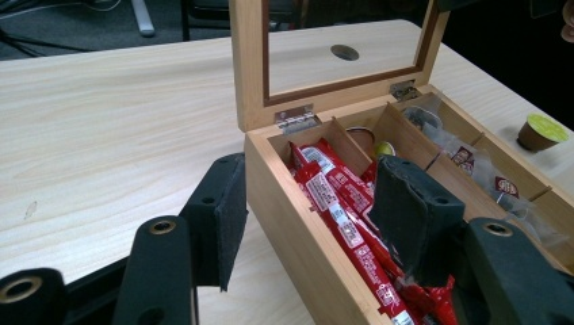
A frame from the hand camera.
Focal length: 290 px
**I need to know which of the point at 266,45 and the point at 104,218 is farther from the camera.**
the point at 104,218

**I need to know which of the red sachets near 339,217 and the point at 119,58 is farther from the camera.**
the point at 119,58

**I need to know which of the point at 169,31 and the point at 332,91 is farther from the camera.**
the point at 169,31

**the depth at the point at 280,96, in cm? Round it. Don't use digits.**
twenty-four centimetres

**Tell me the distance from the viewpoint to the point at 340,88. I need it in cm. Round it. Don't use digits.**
twenty-six centimetres

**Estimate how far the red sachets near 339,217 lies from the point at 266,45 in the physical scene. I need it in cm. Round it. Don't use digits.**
thirteen centimetres

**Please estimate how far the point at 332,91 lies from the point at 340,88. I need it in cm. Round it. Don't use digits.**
one centimetre

